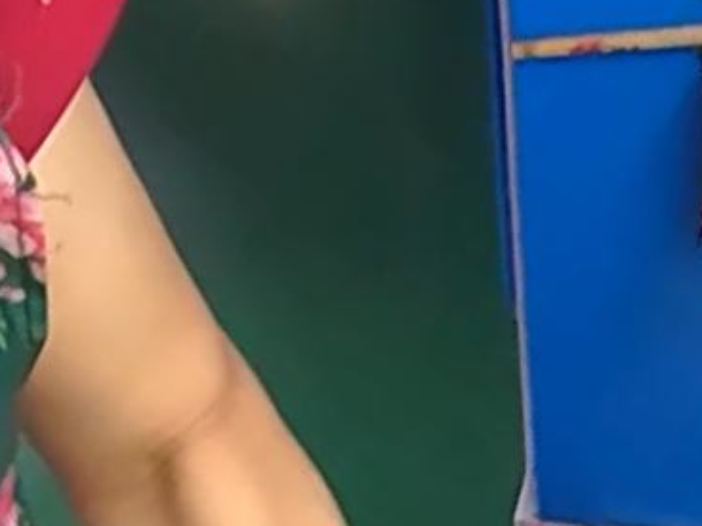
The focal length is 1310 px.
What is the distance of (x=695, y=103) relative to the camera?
63.0 centimetres

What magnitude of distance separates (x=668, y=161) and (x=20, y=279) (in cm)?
46.1

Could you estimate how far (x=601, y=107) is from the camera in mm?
684

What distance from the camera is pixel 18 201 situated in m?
0.247

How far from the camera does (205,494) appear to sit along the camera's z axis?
37.9 centimetres

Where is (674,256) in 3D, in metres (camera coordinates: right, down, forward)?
(0.175, -0.004, 0.702)

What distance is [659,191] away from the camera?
2.248 feet

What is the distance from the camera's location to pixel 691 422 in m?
0.748

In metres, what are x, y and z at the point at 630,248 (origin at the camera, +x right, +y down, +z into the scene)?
(0.156, -0.008, 0.725)

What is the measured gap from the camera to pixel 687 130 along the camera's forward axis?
2.115 ft

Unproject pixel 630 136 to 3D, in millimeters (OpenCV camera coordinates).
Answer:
(146, -66, 681)

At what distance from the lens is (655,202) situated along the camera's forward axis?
69.3 centimetres

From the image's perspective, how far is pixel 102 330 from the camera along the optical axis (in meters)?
0.358
